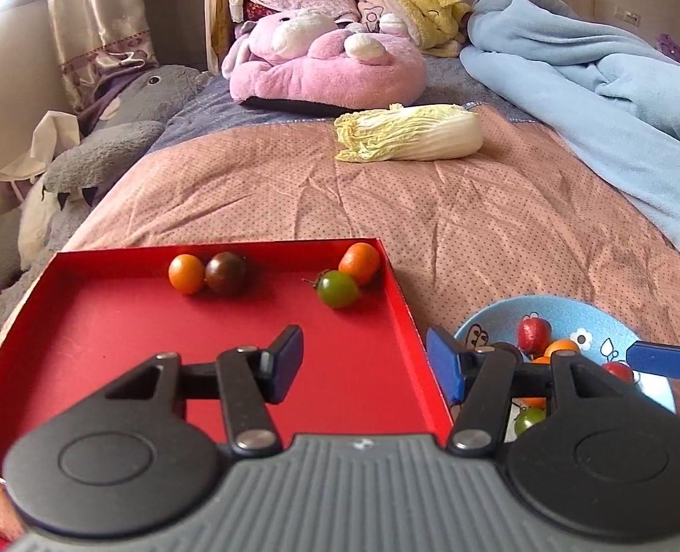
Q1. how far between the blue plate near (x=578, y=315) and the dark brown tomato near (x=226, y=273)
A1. About 0.310 metres.

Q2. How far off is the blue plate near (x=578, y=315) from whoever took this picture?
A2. About 0.281 metres.

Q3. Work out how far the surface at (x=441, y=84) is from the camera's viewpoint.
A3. About 0.764 metres.

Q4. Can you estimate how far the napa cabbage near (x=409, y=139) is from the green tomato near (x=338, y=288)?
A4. About 0.267 metres.

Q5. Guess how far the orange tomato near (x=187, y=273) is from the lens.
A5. About 0.299 metres.

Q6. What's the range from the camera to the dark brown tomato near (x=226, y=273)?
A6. About 0.299 metres.

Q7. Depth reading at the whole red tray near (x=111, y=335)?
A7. About 0.272 metres.

